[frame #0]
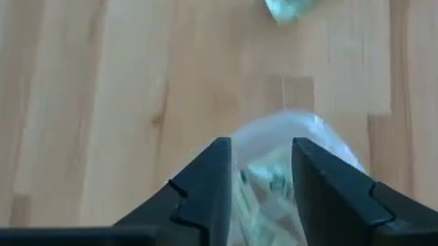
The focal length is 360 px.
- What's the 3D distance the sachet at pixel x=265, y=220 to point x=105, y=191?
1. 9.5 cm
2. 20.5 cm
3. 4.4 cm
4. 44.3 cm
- 1. 9.5 cm
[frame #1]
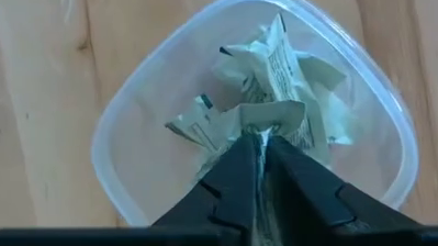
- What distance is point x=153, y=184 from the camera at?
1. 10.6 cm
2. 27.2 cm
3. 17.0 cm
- 3. 17.0 cm
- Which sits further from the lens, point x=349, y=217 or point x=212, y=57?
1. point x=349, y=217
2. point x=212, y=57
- 2. point x=212, y=57
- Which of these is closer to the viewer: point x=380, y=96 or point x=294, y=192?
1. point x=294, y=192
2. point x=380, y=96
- 1. point x=294, y=192
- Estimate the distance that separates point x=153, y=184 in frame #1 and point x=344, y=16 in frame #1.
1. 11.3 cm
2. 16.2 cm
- 1. 11.3 cm
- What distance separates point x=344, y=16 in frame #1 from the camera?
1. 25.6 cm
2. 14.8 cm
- 2. 14.8 cm
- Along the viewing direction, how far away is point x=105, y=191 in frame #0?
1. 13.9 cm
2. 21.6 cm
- 2. 21.6 cm
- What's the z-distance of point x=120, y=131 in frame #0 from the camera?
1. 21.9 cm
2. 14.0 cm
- 1. 21.9 cm
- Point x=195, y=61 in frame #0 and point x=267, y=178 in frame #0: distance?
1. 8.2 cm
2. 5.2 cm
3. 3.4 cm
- 1. 8.2 cm
